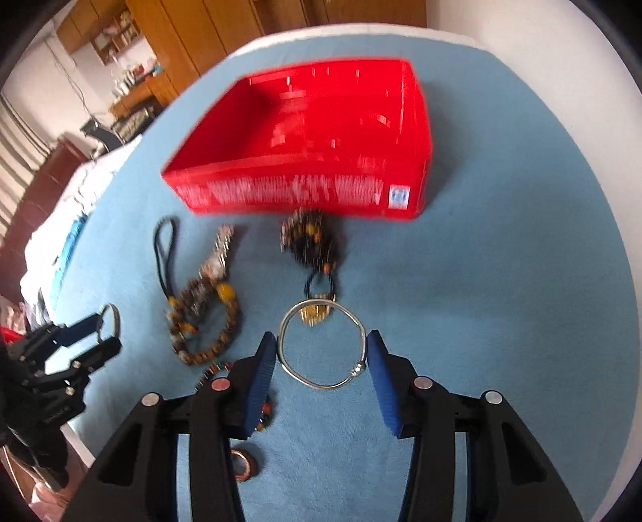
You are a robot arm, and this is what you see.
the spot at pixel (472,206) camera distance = 0.195 m
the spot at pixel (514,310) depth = 0.152 m
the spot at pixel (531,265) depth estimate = 0.161 m
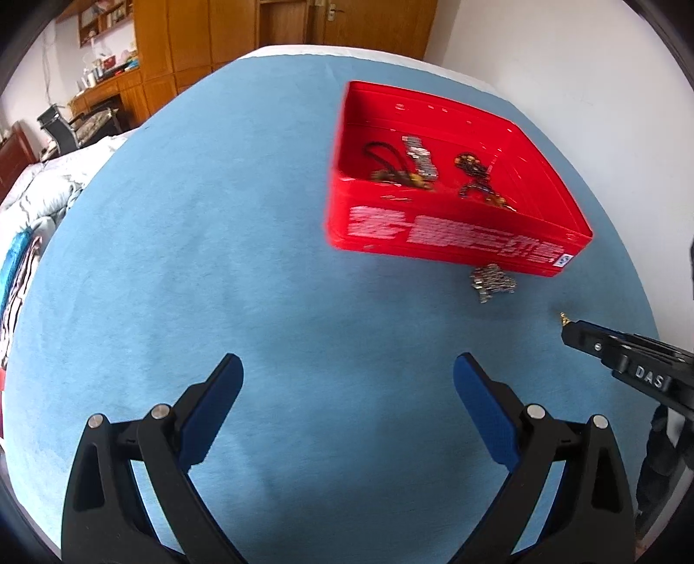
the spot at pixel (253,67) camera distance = 0.485 m
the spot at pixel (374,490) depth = 0.122 m
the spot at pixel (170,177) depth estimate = 0.237 m
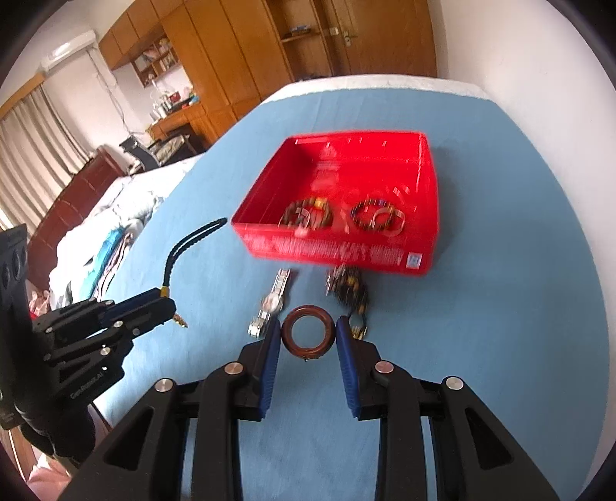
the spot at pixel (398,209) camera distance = 0.314 m
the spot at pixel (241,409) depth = 0.062 m
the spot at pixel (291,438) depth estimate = 0.188 m
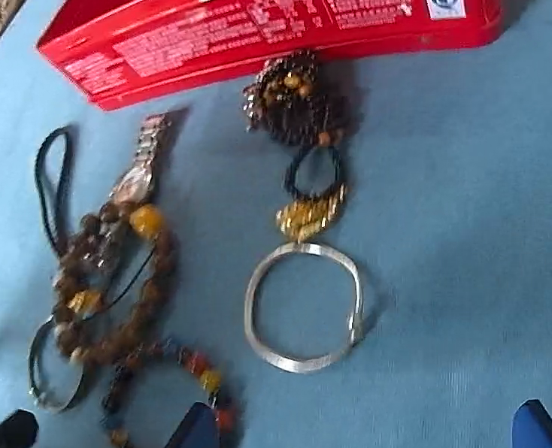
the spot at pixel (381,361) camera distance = 0.140 m
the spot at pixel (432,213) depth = 0.154 m
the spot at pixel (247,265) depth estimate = 0.179 m
